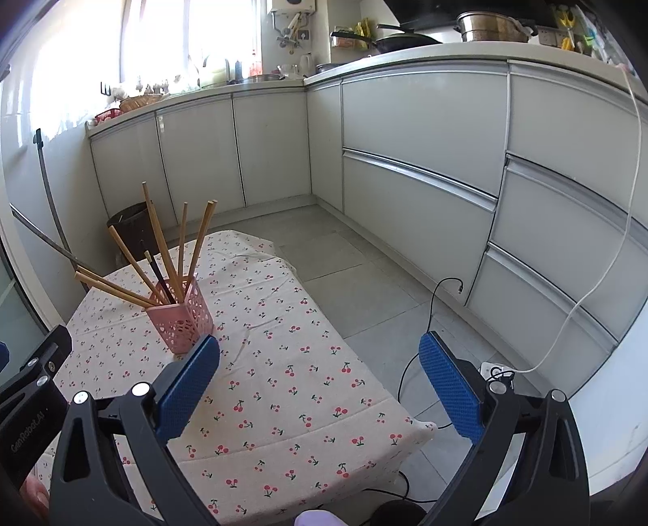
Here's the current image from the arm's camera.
What's the additional depth of the spot at (138,228) compared with the spot at (384,75) in centimeters? Round it.
Approx. 27cm.

What's the additional depth of the spot at (444,228) compared with the spot at (514,299) in centimeters? Round it.
Approx. 18cm.

What's the additional depth of the spot at (412,130) compared with the spot at (495,368) in centimeters? Round it.
Approx. 13cm.

Distance of the spot at (477,137) from the lens in centimeters? Round it.
Approx. 43cm.

